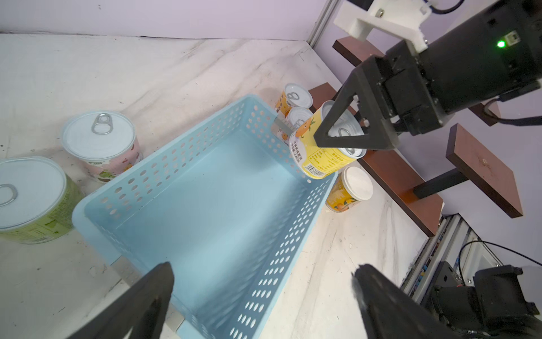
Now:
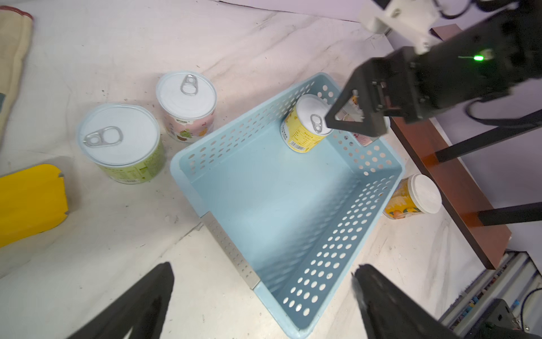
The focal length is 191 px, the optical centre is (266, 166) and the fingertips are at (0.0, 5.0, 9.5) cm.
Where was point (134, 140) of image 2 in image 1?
[33, 194]
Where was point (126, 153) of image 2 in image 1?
[23, 211]
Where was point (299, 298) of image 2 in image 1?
[242, 326]
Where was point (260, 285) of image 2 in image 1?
[185, 326]
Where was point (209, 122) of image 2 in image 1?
[131, 157]
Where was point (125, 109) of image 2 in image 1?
[20, 162]
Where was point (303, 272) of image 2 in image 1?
[251, 295]
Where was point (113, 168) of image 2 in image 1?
[5, 231]
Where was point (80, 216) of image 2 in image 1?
out of view
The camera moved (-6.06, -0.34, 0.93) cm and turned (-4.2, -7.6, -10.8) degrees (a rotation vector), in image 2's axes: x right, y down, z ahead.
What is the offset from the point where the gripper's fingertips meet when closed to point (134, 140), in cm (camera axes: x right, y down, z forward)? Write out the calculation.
In image 1: (33, 194)
Lens distortion: small
Corrected for the turn = (33, 194) rotated by (4.2, 7.6, 10.8) degrees = (88, 141)
Disparity in x = 88 - 134 = -46 px
Pixels from centre = 88 - 266 = -178 px
Depth = (focal length * move right - pixels from centre * move ahead) / disparity = (191 * (-6.06) - (-178) * 0.93) / (-46) = (-1157.46 - (-165.54)) / (-46) = -991.92 / (-46) = 21.6 cm
Right of the camera: about -15.0 cm
Down from the camera: about -2.8 cm
From the fingertips = (right, down, depth) - fingertips = (-15.0, -2.8, 21.6) - (0.0, 5.0, 9.5) = (-15.0, -7.8, 12.1) cm
Between the fingers? no
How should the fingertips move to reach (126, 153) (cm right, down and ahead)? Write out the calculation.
In image 1: (23, 211)
Lens distortion: small
Corrected for the turn = (23, 211) rotated by (4.2, 7.6, 10.8) degrees = (79, 154)
Disparity in x = 79 - 126 = -47 px
Pixels from centre = 79 - 266 = -187 px
Depth = (focal length * move right - pixels from centre * move ahead) / disparity = (191 * (-6.06) - (-187) * 0.93) / (-47) = (-1157.46 - (-173.91)) / (-47) = -983.55 / (-47) = 20.9 cm
Right of the camera = (x - centre x) * depth / focal length = (126 - 266) * 20.9 / 191 = -15.3 cm
Down from the camera = (y - centre y) * depth / focal length = (153 - 166) * 20.9 / 191 = -1.4 cm
From the fingertips = (right, down, depth) - fingertips = (-15.3, -1.4, 20.9) - (0.0, 5.0, 9.5) = (-15.3, -6.4, 11.4) cm
Between the fingers? no
